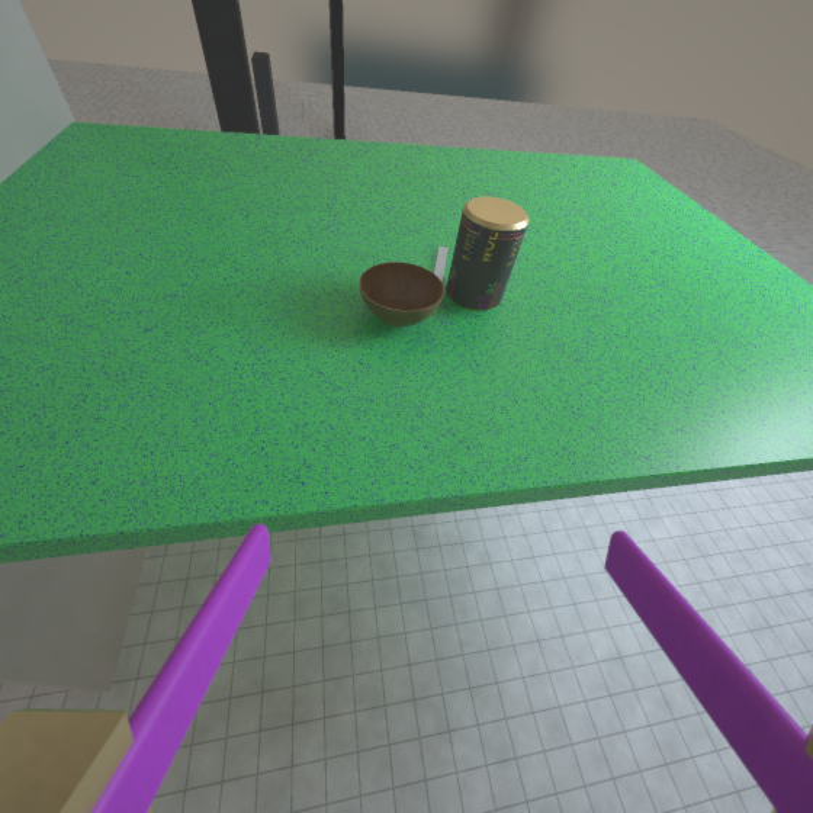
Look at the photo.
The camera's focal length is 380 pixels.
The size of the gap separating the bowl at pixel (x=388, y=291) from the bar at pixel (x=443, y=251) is 4.8 cm.
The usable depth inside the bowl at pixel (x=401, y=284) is 3.7 cm.
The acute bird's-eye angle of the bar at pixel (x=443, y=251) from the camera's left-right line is 81 degrees.
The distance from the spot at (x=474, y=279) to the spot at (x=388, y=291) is 10.5 cm.
